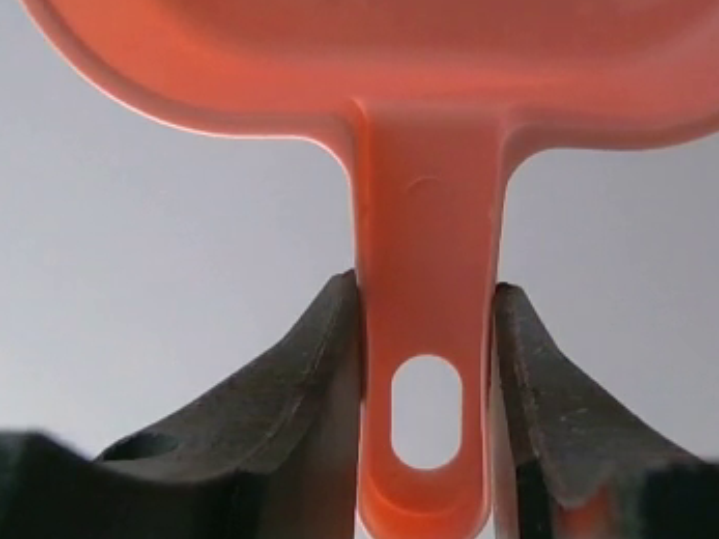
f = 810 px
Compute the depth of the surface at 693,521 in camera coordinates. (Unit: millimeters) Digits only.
32
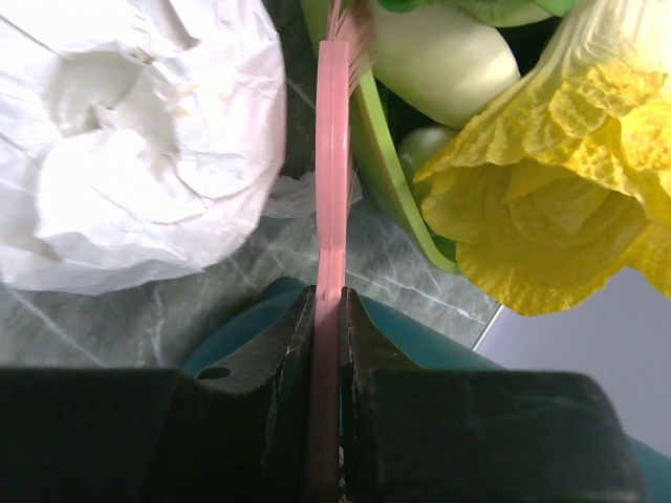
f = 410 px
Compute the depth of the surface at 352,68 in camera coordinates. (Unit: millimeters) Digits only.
183
